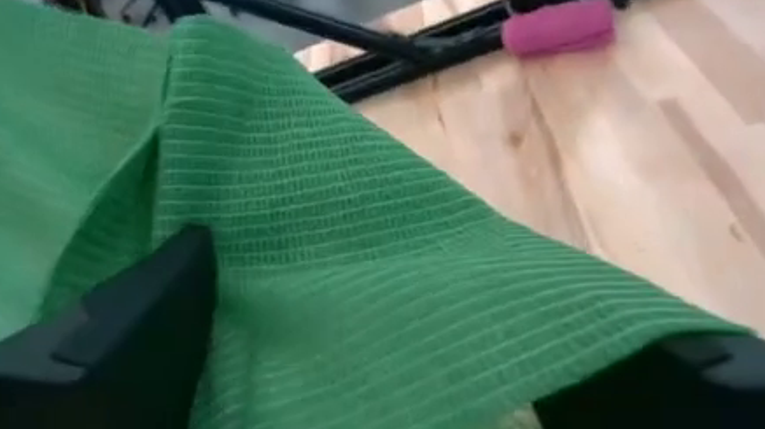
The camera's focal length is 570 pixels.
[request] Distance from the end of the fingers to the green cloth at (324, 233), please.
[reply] 1.2 cm
